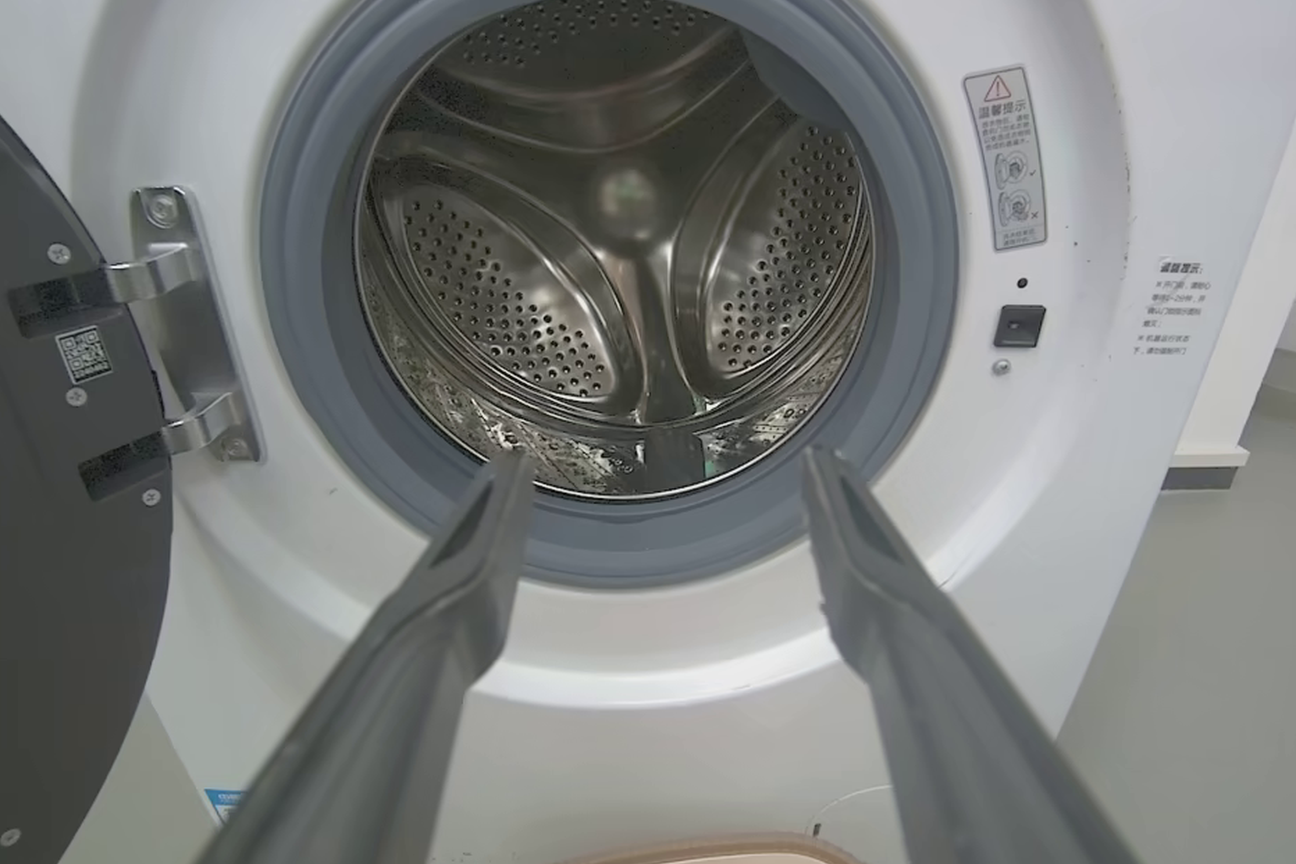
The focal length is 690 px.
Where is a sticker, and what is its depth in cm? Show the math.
Pixel: (997, 91)
Endpoints: (994, 72), (1026, 245)
Size in the image = √((1026 - 994)² + (245 - 72)²) = 176 px
Physical size ≈ 8.1 cm
Distance = focal length · physical size / size in the image = 690 · 8.1 / 176 = 31.8 cm
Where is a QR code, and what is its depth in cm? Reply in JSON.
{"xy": [82, 345], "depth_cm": 27.6}
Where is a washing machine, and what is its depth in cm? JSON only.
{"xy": [292, 227], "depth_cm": 31.9}
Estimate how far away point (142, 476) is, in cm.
30.9
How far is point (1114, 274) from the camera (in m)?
0.32
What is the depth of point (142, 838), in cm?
56.8
